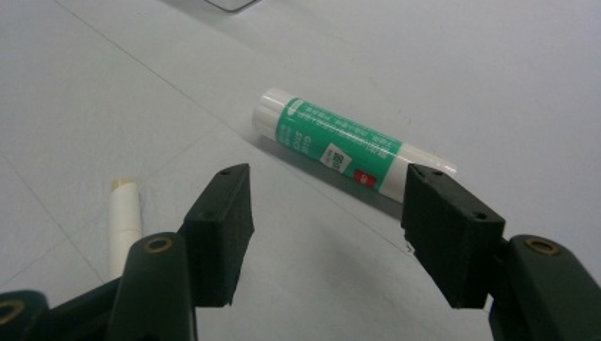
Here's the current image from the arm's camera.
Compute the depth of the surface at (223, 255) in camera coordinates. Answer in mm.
70 mm.
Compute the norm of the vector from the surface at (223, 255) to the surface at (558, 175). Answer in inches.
7.0 in.
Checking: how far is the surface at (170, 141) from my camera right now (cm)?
17.0 cm.
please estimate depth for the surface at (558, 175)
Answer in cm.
16.1 cm.
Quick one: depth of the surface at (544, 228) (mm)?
144 mm.
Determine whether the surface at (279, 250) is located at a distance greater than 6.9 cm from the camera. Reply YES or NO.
YES.
